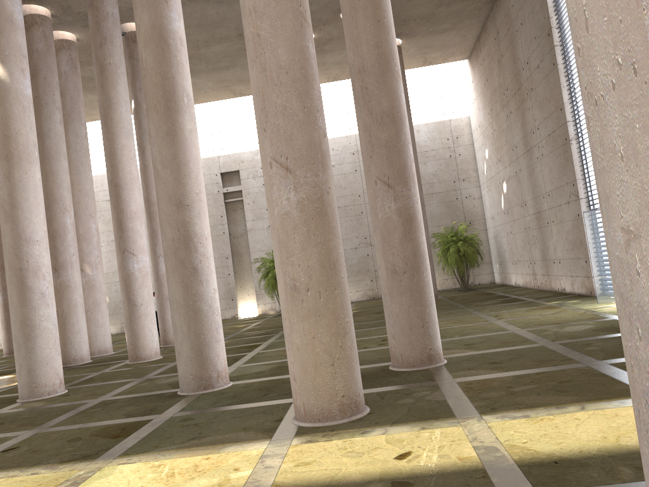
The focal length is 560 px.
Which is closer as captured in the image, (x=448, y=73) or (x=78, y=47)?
(x=78, y=47)

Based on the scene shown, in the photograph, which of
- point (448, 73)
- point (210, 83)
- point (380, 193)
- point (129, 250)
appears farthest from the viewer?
point (448, 73)

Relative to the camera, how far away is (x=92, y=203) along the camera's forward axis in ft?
59.7

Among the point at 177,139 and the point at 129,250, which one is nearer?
the point at 177,139

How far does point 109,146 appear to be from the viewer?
14629 mm

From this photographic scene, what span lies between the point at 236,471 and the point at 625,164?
4015 millimetres

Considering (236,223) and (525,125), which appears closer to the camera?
(525,125)

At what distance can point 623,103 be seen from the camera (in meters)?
2.12

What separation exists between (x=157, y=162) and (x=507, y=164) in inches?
635

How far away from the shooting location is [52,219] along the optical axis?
16.1 meters

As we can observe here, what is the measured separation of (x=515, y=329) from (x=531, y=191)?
9518mm

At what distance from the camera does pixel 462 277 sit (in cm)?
2530

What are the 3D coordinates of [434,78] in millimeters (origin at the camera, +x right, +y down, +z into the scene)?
(5415, -8100, 27679)

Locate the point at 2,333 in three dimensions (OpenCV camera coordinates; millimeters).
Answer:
(-13571, 3803, 23668)

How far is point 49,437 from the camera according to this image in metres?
7.15

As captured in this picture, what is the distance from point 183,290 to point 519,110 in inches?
577

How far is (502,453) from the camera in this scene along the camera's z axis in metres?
4.40

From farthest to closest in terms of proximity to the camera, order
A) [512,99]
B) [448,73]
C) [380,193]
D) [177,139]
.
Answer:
1. [448,73]
2. [512,99]
3. [177,139]
4. [380,193]

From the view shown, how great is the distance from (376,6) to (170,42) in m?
3.37

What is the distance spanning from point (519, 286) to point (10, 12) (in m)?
19.2

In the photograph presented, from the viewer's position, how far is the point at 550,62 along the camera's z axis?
1575cm

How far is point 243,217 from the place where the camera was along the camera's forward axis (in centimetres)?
2840

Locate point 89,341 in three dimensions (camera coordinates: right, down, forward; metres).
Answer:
(-7.42, 3.09, 17.71)
